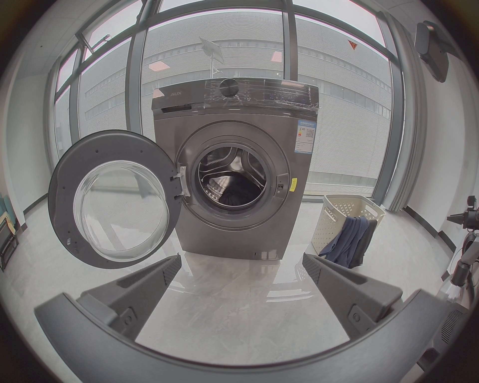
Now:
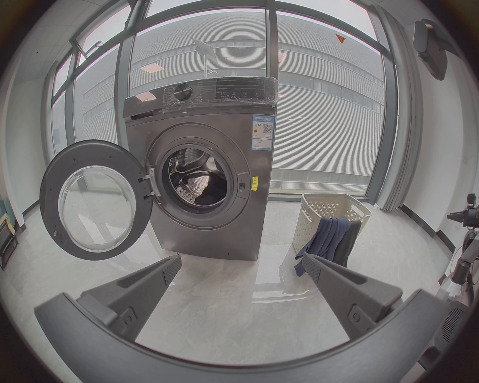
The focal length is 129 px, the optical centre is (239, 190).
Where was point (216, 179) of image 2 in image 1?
[240, 179]
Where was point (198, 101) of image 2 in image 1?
[246, 99]
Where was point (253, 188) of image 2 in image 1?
[291, 189]
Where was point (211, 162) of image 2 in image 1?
[235, 162]
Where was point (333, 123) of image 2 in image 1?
[345, 126]
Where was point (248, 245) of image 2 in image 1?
[276, 245]
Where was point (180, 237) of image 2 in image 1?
[205, 238]
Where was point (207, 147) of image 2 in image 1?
[250, 147]
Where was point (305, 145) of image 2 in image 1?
[319, 147]
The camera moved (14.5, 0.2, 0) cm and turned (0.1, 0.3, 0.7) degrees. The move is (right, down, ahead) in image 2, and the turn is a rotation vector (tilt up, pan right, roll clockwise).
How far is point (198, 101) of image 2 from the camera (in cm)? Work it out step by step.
In image 1: (246, 99)
Lens distortion: too large to triangulate
Estimated depth ≈ 34.8 cm
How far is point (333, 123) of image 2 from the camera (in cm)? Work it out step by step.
In image 1: (345, 126)
Lens distortion: too large to triangulate
Estimated depth ≈ 102.3 cm
